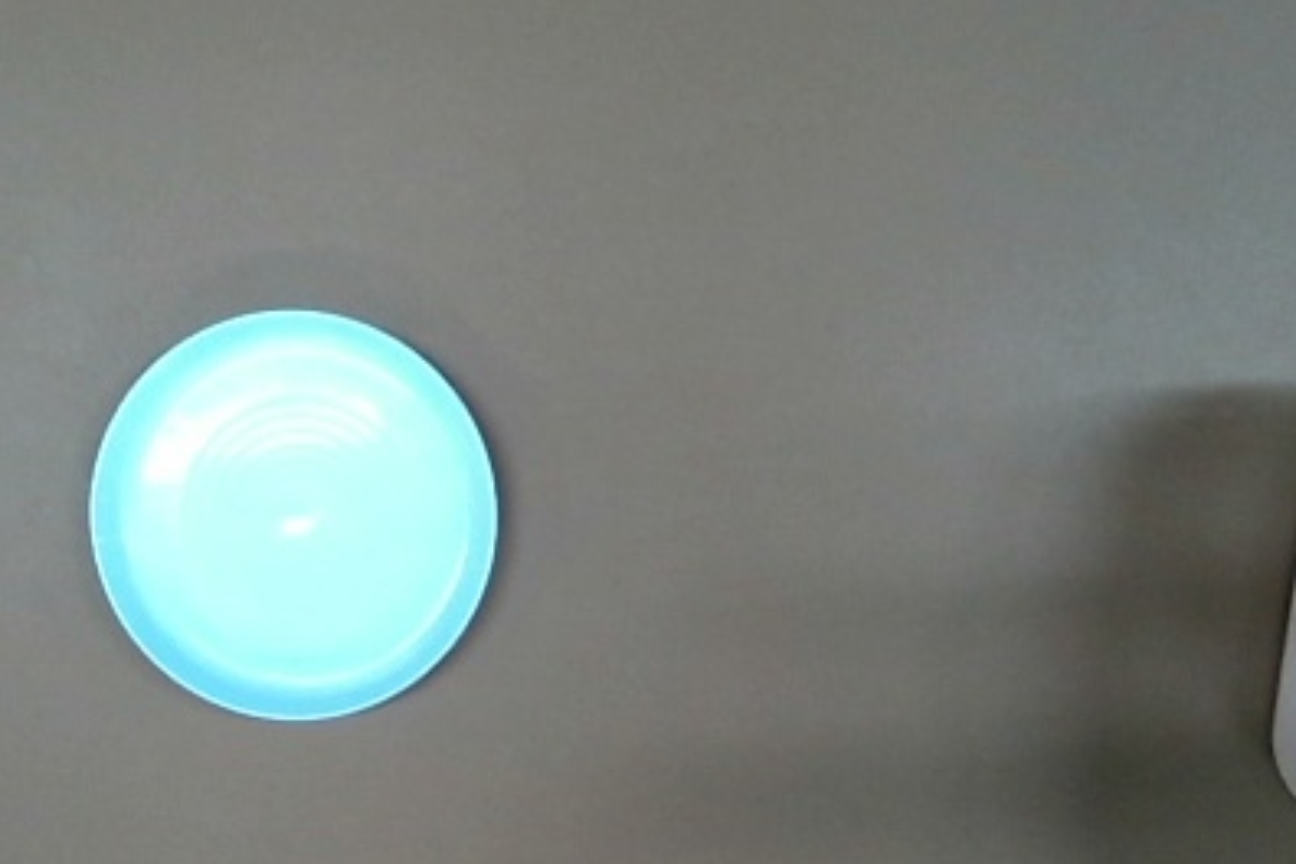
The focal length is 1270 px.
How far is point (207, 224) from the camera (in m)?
0.581
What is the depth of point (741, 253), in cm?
57.4
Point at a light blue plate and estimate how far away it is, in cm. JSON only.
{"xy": [292, 479], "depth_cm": 58.5}
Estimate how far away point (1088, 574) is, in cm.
58.4
